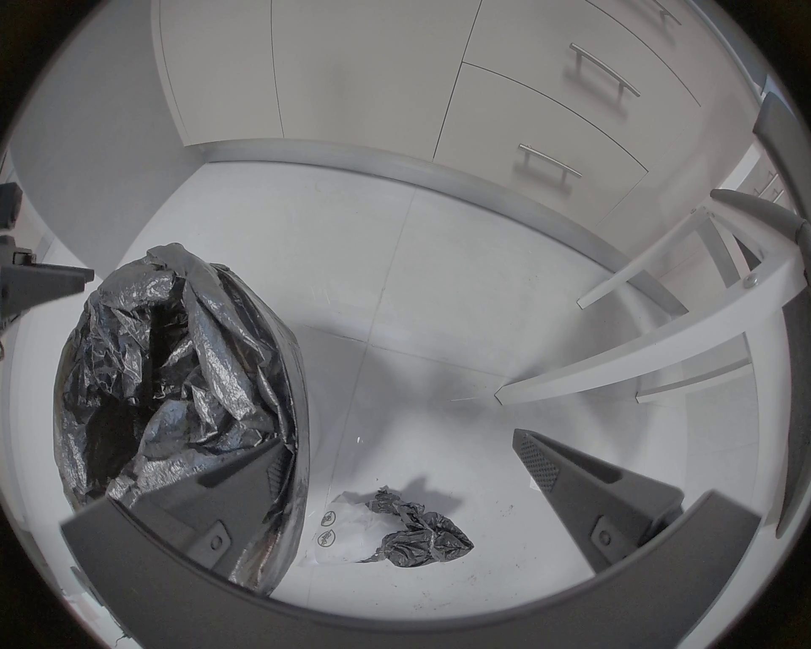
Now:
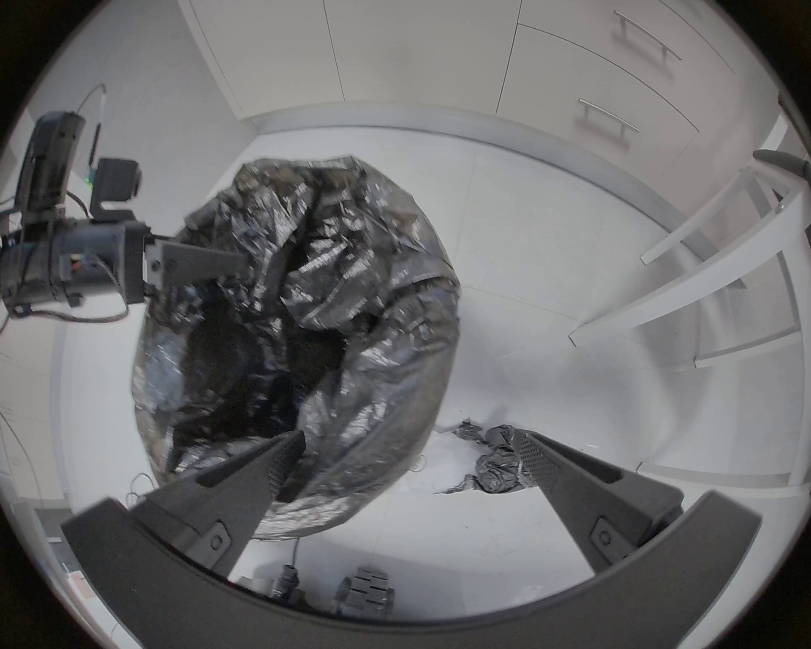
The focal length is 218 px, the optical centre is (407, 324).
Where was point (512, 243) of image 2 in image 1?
[438, 298]
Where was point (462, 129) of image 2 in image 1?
[401, 172]
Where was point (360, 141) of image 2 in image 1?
[298, 181]
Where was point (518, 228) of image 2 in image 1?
[447, 281]
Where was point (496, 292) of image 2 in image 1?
[417, 352]
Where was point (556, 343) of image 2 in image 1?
[481, 403]
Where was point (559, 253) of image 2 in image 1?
[489, 306]
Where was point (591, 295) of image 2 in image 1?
[521, 348]
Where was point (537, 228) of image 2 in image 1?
[467, 280]
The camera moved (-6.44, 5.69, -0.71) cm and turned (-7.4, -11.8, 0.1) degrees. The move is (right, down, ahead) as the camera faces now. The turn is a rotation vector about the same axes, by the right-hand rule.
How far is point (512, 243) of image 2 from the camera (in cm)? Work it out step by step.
In image 1: (438, 298)
Lens distortion: too large to triangulate
Estimated depth ≈ 39.0 cm
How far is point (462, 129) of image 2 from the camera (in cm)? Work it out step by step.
In image 1: (401, 172)
Lens distortion: too large to triangulate
Estimated depth ≈ 45.1 cm
